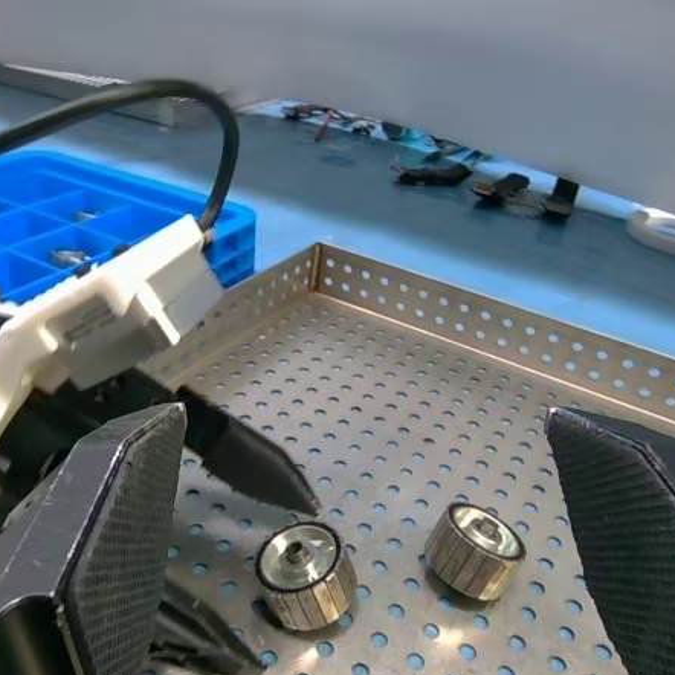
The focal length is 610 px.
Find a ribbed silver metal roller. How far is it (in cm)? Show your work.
Position in the image: (304, 568)
Opposite edges: (287, 527), (326, 625)
Apparent span = √((326 − 287)² + (625 − 527)²) = 105 px
Physical span ≈ 3.9 cm
Depth = focal length × physical span ÷ apparent span = 610 × 3.9 ÷ 105 = 22.7 cm
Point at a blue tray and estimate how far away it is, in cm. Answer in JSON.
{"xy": [8, 209], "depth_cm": 47.0}
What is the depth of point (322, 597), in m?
0.219
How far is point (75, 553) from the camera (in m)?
0.063
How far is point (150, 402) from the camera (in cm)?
22.5
